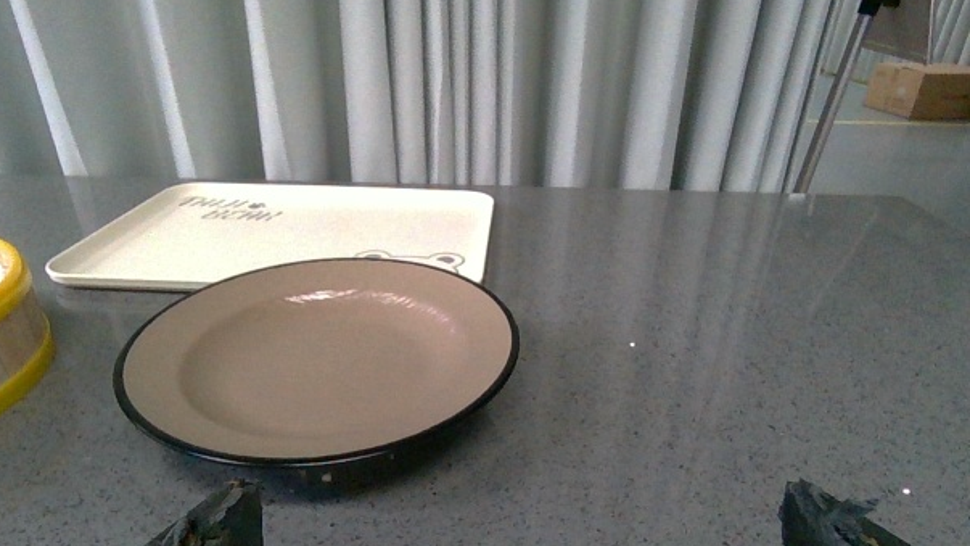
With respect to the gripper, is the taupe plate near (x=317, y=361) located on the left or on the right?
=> The answer is left.
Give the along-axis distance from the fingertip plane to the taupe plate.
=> 11 inches forward.
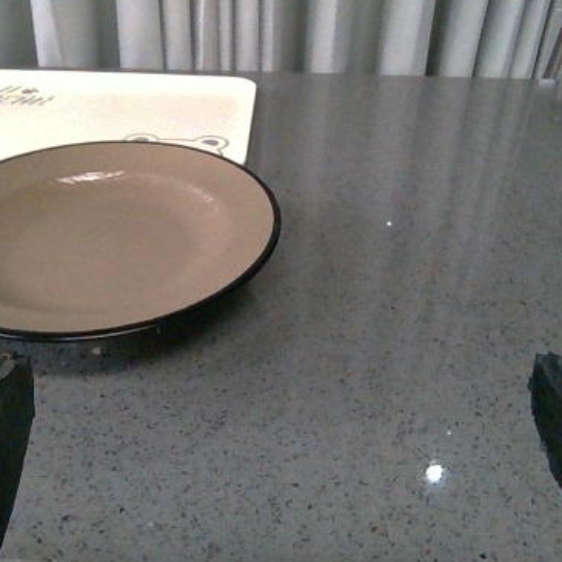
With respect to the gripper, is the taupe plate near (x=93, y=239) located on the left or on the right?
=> The answer is left.
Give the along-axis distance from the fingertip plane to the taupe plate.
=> 11 inches forward.
